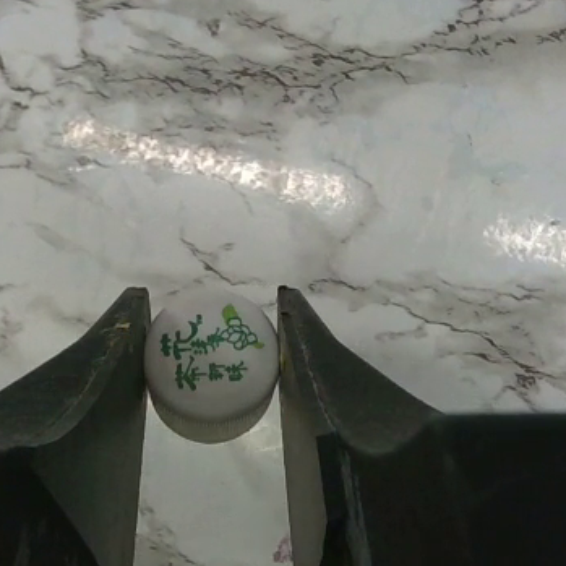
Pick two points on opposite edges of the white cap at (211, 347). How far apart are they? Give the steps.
Actual size ≈ 3.2 cm
Edge pixels: (211, 291), (211, 441)
Size in the image = 441 - 291 = 150 px
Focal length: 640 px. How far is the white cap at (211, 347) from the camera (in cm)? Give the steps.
Depth = focal length · actual size / size in the image = 640 · 3.2 / 150 = 13.7 cm
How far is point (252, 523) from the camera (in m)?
0.212
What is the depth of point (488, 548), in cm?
3.5
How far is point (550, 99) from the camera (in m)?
0.198
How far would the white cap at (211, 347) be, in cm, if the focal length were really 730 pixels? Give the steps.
Depth = focal length · actual size / size in the image = 730 · 3.2 / 150 = 15.6 cm
